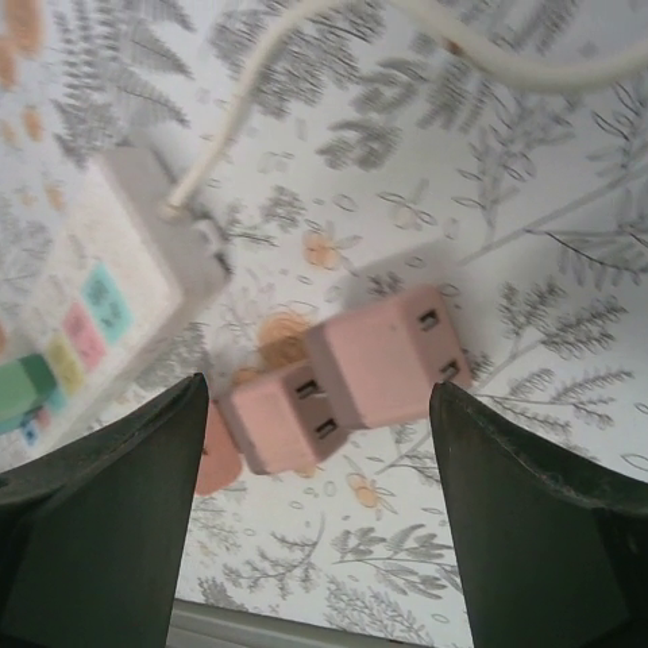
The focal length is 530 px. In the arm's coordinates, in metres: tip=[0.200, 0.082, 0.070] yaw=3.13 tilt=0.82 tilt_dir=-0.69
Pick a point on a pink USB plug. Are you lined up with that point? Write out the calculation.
Pink USB plug: pixel (380, 357)
Spot straight below the gripper: (376, 355)
Offset right in the picture: about 0.001 m
Offset up in the picture: about 0.000 m
Picture right, in the arm's axes = (cos(yaw), sin(yaw)) = (cos(3.13), sin(3.13)) = (-1.000, 0.012)
Picture up, in the arm's axes = (-sin(yaw), cos(yaw)) = (-0.012, -1.000)
Move = offset right * picture right + offset up * picture up = 0.001 * (-1.000, 0.012) + 0.000 * (-0.012, -1.000) = (-0.001, 0.000) m
Goal = tip + move = (0.200, 0.082) + (-0.001, 0.000) = (0.199, 0.082) m
Length of the move = sqrt((-0.001)^2 + 0.000^2) = 0.001 m
Lined up (within 0.02 m)? 0.001 < 0.02, so yes
